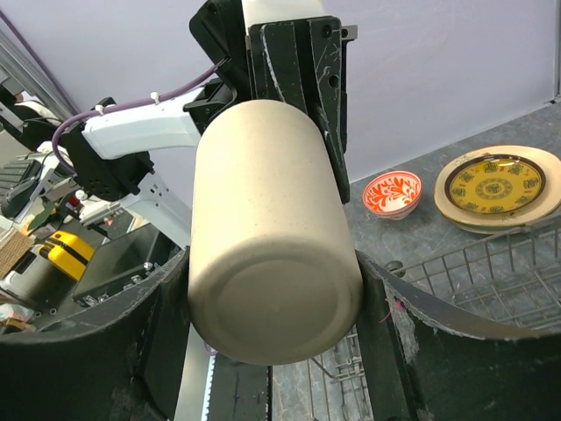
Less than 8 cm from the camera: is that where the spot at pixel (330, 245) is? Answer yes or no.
No.
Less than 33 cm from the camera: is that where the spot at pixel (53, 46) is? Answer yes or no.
No.
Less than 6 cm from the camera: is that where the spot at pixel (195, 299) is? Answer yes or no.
No.
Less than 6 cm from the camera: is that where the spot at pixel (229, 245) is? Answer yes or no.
No.
